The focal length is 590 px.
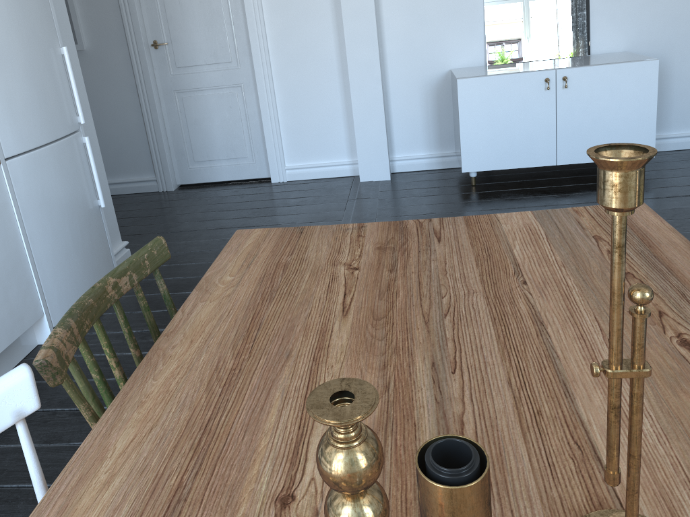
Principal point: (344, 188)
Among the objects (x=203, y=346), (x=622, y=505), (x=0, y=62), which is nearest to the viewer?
(x=622, y=505)

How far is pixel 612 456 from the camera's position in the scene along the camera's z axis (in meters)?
0.52

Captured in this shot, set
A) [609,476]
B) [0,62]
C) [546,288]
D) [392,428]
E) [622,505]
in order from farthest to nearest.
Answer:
[0,62], [546,288], [392,428], [622,505], [609,476]

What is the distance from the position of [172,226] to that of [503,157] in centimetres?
219

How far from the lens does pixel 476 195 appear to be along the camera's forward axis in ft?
12.5

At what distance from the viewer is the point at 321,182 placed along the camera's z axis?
447 centimetres

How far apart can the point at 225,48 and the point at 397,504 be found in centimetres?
411

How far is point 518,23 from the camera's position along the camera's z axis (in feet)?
13.4

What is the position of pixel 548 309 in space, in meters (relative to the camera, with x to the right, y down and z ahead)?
(0.35, 0.21, 1.02)

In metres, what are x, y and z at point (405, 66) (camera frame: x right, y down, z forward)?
(0.44, -0.88, 4.27)

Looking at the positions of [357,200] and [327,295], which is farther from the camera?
[357,200]

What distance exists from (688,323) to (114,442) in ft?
2.85

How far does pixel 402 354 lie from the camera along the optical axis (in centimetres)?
94

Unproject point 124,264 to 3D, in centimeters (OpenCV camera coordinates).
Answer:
(-43, 15, 116)

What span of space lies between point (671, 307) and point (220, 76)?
3.94 m

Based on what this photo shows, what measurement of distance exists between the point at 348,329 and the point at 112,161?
4.15 metres

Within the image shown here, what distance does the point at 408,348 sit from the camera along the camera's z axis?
954 millimetres

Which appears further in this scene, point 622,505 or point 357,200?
point 357,200

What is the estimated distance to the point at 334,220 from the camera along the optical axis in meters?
3.65

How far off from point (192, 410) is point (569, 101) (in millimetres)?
3376

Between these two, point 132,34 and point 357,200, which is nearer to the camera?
point 357,200

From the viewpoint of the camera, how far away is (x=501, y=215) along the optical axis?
1.46 meters

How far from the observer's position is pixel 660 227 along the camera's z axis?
1.28 meters
